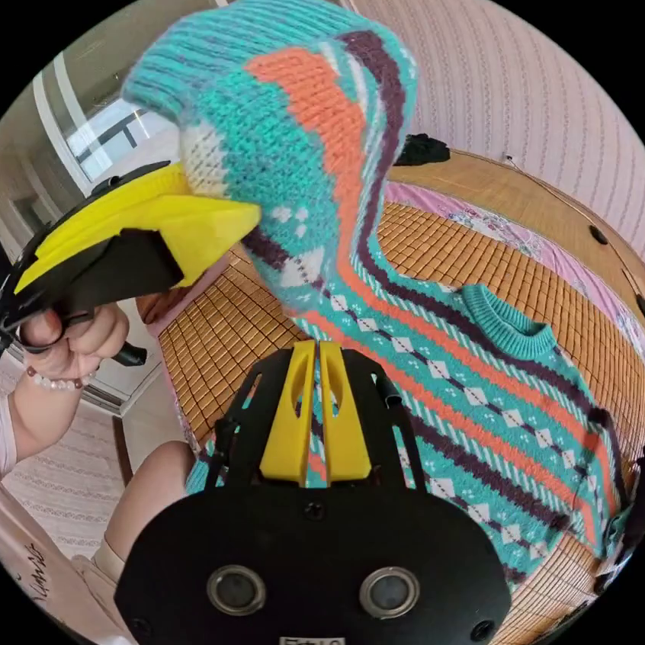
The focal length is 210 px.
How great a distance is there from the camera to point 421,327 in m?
0.380

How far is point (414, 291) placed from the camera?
399 mm

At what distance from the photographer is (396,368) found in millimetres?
347

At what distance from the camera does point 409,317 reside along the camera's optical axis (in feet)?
1.290

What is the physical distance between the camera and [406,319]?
1.289 feet

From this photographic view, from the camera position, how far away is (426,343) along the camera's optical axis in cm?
36.0

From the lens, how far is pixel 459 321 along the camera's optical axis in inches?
14.10

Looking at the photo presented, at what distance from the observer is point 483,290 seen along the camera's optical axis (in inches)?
12.53

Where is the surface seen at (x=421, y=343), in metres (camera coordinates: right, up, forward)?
(0.179, -0.035, 0.363)

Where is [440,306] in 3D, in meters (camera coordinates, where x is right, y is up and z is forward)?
(0.230, 0.034, 0.383)

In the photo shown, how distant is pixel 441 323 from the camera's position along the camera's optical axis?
1.221 feet
